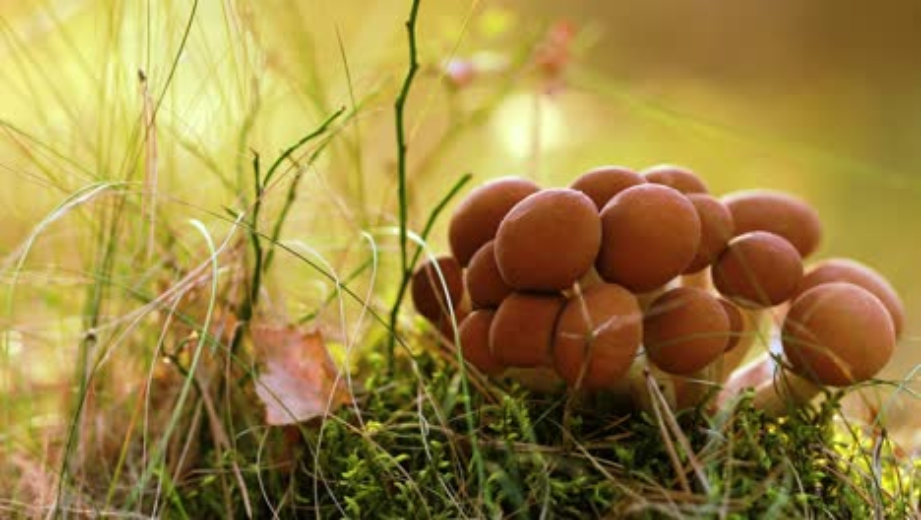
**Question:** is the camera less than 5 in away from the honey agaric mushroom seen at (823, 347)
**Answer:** No

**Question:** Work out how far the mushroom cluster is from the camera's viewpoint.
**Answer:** Looks like 10.9 in.

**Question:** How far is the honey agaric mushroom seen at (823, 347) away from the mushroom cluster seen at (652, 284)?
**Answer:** Just about 1.4 in.

